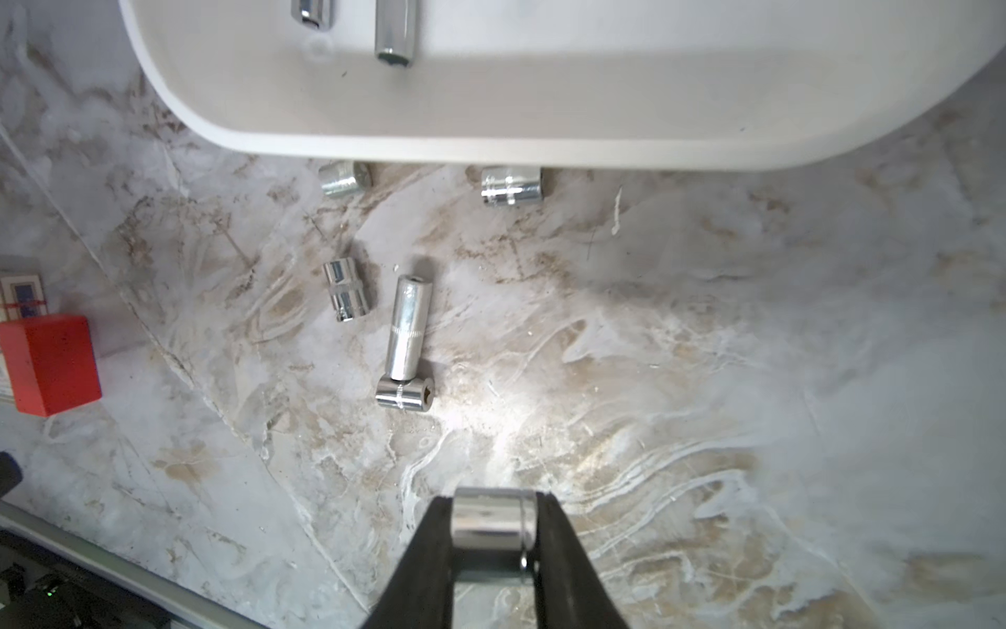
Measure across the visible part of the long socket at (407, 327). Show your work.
Physical span ≈ 5.0 cm
Opposite edges: (398, 380), (416, 276)
Apparent span = √((416 − 398)² + (380 − 276)²) = 106 px
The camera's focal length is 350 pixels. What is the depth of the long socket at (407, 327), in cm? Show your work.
Distance from the camera = focal length × physical span ÷ apparent span = 350 × 5.0 ÷ 106 = 16.5 cm
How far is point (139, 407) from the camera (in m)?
0.252
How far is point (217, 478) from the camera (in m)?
0.246
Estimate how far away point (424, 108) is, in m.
0.163
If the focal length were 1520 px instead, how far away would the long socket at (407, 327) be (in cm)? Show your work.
Distance from the camera = focal length × physical span ÷ apparent span = 1520 × 5.0 ÷ 106 = 71.7 cm
